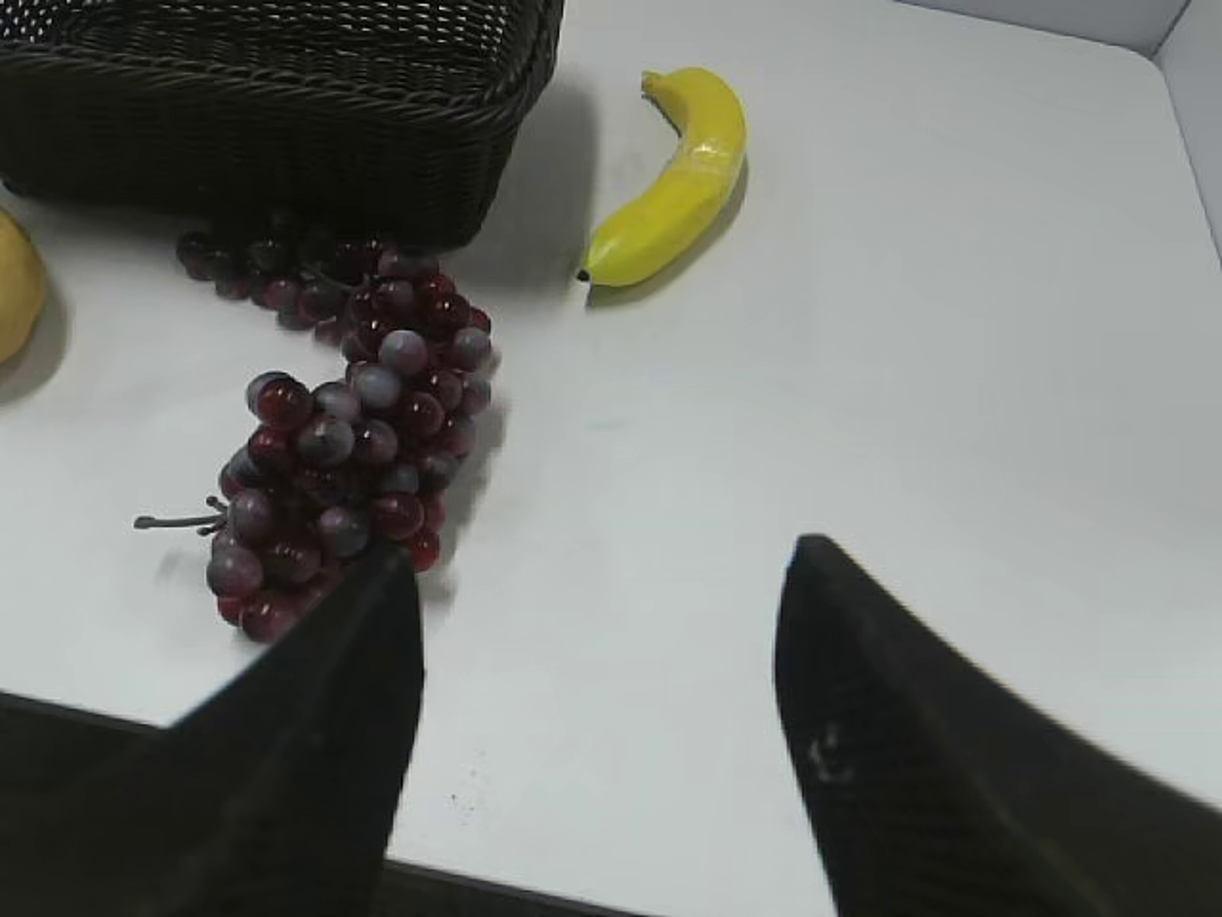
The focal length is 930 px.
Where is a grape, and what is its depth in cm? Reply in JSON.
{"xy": [235, 572], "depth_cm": 31.6}
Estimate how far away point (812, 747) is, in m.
0.106
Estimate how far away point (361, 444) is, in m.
0.339
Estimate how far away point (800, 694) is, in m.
0.109
